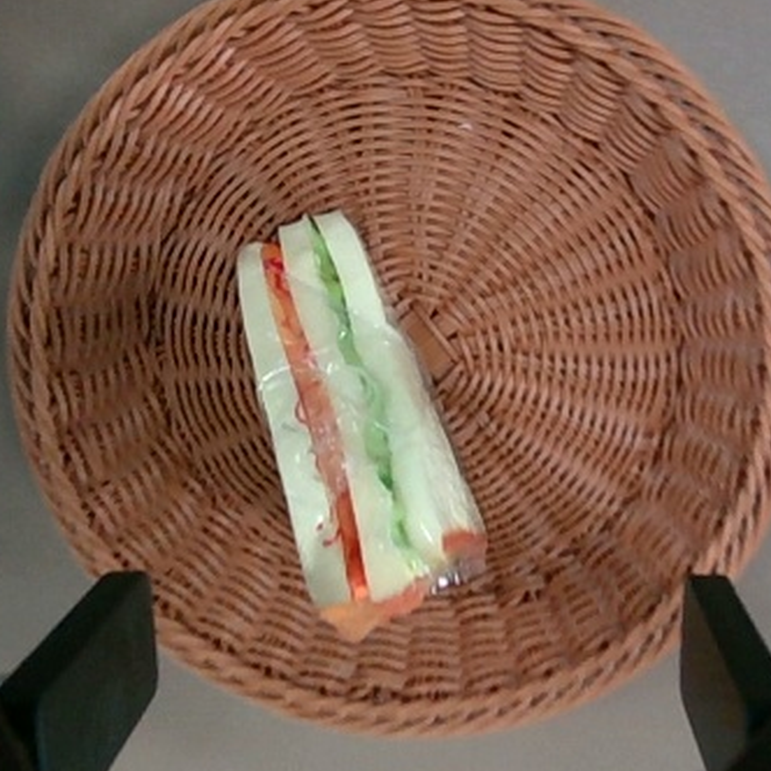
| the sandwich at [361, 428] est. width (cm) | 5 |
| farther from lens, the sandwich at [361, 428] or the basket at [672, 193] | basket |
